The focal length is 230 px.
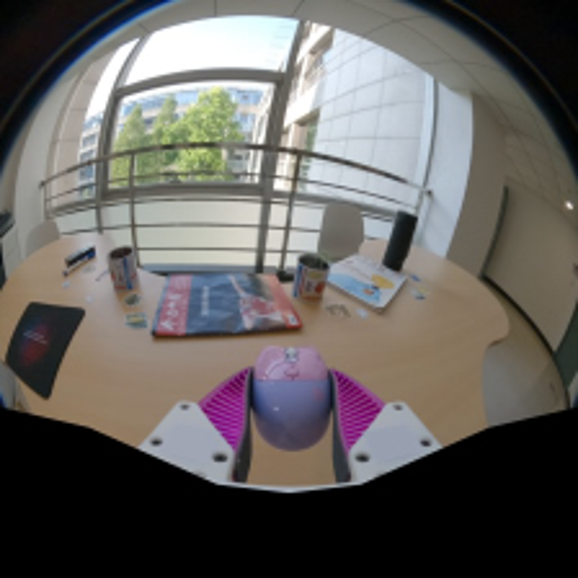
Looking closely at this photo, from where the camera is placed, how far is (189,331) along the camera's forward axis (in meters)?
0.357

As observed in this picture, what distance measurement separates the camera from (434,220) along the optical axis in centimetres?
179.3

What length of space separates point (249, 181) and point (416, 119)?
6.455 feet

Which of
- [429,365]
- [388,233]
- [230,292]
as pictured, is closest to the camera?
[429,365]

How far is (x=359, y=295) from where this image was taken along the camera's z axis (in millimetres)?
543

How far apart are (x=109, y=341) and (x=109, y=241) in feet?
1.856

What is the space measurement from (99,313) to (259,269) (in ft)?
5.492

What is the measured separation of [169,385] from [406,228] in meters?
0.780

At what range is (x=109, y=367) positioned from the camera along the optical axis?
252 millimetres

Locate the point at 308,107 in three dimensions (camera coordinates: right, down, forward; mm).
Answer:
(154, -1475, 1384)

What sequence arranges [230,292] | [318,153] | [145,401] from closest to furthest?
1. [145,401]
2. [230,292]
3. [318,153]

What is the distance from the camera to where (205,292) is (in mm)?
460

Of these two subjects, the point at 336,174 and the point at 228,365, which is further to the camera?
the point at 336,174

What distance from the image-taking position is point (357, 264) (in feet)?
2.342

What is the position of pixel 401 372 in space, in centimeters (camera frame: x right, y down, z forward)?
(20.2, 15.3, 35.2)

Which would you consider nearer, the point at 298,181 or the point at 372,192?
the point at 298,181

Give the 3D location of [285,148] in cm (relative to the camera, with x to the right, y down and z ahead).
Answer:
(-3.1, -102.0, 142.2)

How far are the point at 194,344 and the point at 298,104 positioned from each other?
74.23 inches

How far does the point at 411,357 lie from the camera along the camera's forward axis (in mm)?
389

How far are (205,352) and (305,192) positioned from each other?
1.676 metres

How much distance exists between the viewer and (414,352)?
1.318 ft

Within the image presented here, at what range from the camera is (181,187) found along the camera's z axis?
1.486m
